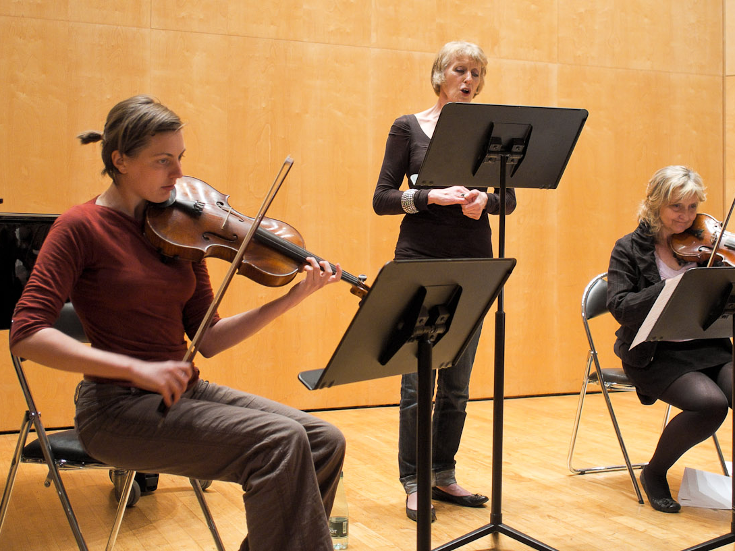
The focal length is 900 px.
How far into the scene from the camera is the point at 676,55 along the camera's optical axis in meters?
5.18

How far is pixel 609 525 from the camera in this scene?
8.71 ft

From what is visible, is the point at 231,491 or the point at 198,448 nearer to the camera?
the point at 198,448

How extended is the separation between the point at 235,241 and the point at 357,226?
99.9 inches

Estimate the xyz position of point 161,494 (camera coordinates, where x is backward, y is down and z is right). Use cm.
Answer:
(-312, 74, -69)

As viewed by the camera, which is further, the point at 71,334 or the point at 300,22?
the point at 300,22

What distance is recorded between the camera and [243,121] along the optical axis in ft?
14.6

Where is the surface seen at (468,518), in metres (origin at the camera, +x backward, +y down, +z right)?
(-2.72, 0.74, 0.31)

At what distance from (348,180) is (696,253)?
2.19 m

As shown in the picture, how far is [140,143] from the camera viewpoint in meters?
1.86

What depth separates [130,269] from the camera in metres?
1.86

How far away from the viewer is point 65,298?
5.86 ft

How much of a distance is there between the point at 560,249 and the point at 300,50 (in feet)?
5.85

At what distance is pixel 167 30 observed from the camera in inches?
171

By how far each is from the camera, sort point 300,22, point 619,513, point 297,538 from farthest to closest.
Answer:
point 300,22 > point 619,513 > point 297,538

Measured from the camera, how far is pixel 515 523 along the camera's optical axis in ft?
8.84

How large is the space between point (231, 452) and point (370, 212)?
3.00 m

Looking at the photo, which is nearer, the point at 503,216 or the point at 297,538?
the point at 297,538

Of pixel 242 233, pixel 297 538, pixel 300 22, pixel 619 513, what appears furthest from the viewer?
pixel 300 22

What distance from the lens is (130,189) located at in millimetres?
1938

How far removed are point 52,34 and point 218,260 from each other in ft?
4.07

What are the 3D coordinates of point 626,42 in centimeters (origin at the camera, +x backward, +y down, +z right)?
(-510, -135, 150)

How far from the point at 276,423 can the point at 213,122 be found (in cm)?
291
